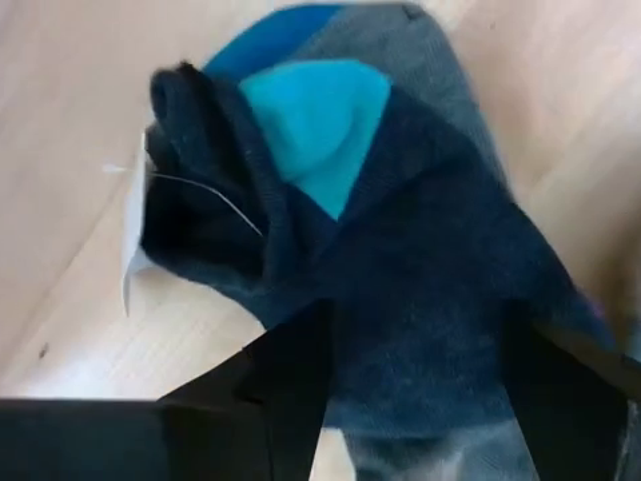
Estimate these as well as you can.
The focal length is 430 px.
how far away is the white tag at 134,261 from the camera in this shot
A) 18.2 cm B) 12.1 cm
B)
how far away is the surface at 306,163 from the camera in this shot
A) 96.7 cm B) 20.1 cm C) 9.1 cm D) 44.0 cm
C)
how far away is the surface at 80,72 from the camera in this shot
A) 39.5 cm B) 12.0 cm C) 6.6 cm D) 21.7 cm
B)
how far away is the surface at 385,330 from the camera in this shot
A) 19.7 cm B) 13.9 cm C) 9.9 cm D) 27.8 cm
C)
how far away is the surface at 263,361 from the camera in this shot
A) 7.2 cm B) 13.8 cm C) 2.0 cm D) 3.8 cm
A)
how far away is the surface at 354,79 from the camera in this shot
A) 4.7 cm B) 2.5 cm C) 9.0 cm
C)
